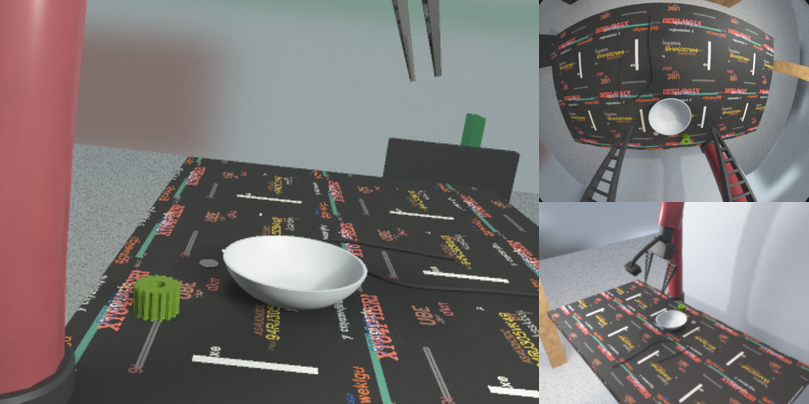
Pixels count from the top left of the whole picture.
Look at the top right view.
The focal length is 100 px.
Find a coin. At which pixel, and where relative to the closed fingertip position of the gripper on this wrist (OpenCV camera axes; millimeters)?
[656, 133], offset (-62, 87, 244)

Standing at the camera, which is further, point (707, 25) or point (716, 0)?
point (716, 0)

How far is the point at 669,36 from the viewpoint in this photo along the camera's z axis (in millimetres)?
248

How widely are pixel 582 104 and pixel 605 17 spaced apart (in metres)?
0.320

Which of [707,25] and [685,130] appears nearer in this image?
[707,25]

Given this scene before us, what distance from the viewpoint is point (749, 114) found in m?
0.397

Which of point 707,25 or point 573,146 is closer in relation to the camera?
point 707,25

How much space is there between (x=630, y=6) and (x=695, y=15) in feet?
0.653

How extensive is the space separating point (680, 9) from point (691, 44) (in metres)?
0.122

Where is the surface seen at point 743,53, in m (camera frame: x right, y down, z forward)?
(0.253, -0.173, 0.288)

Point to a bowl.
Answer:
(670, 116)

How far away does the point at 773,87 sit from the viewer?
1483mm

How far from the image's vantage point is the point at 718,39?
0.264 m

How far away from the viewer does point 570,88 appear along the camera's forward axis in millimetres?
248

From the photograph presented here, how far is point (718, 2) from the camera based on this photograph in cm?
82.4

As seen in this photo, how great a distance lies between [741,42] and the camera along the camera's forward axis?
0.272 meters

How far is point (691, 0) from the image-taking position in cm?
84.0

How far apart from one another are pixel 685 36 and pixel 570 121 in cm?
58.2

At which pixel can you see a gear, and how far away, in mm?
(684, 138), 355 mm

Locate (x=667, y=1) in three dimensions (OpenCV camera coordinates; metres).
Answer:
(-0.079, -1.196, 0.827)
